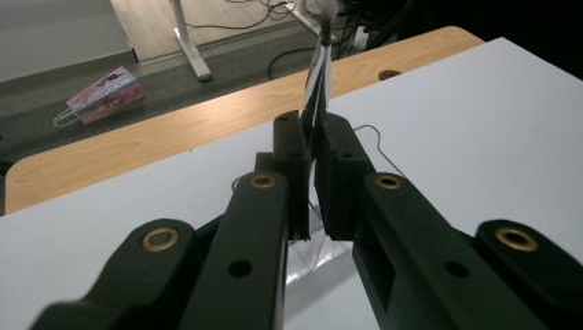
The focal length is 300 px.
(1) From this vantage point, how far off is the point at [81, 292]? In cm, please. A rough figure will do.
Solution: approx. 25 cm
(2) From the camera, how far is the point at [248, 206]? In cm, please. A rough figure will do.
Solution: approx. 7 cm
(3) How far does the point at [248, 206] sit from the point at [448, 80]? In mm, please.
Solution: approx. 495 mm
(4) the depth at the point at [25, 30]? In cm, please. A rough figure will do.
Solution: approx. 121 cm
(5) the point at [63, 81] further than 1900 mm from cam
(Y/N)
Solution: N
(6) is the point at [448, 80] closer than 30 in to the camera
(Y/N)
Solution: Y
